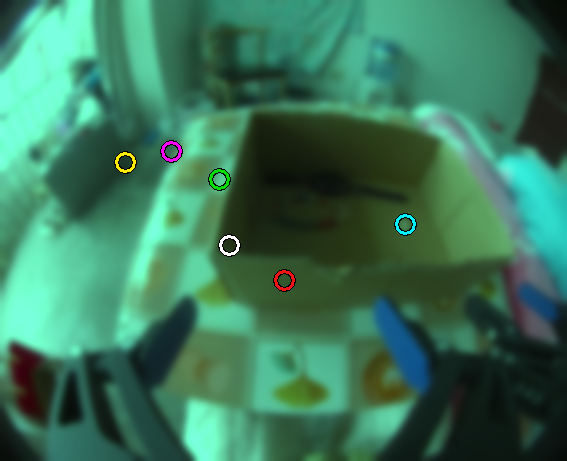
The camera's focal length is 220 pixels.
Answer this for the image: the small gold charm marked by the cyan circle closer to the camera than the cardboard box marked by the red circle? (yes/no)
no
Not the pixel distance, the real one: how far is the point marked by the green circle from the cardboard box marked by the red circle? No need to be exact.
roughly 24 cm
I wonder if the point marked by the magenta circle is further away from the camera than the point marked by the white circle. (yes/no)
yes
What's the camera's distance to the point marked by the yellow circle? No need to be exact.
roughly 105 cm
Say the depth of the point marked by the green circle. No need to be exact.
roughly 33 cm
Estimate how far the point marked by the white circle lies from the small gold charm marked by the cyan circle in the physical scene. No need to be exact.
roughly 25 cm
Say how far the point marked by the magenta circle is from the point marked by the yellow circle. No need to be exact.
roughly 32 cm
